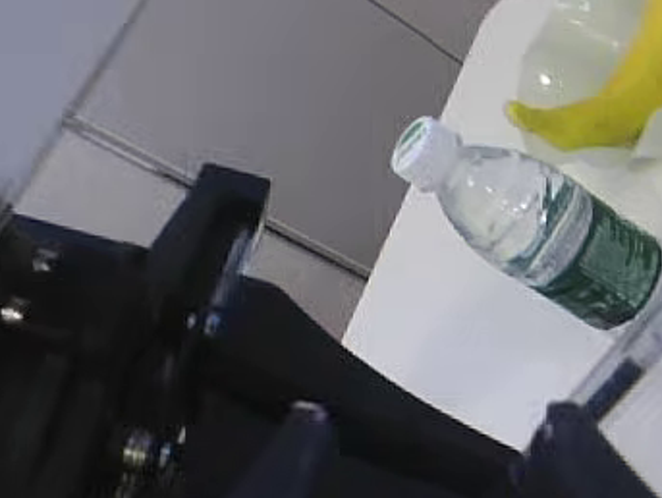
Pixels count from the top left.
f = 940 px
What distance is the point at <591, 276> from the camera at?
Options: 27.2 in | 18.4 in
18.4 in
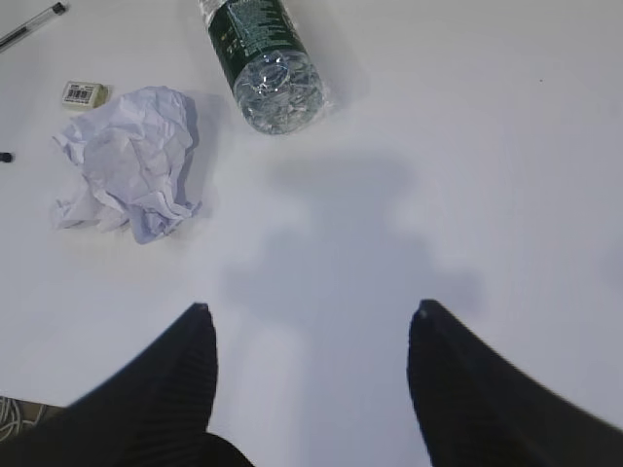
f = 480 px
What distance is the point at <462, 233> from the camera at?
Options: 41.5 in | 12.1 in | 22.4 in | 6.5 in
12.1 in
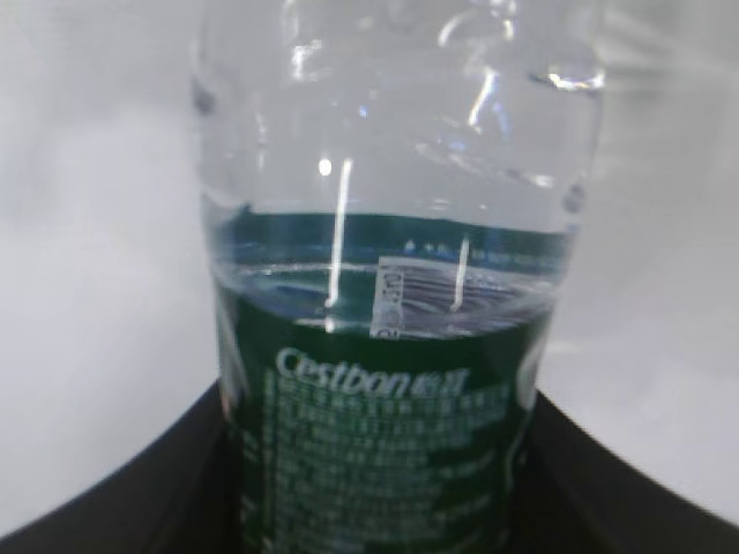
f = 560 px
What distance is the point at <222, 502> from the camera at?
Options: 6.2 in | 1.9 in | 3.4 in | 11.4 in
3.4 in
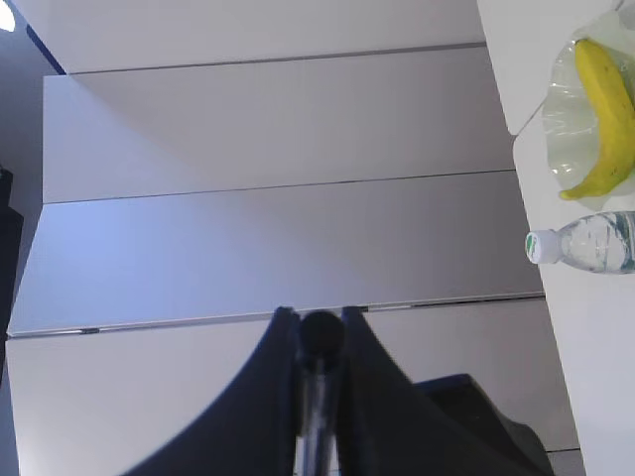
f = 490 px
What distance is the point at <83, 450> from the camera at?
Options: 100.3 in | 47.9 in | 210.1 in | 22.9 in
47.9 in
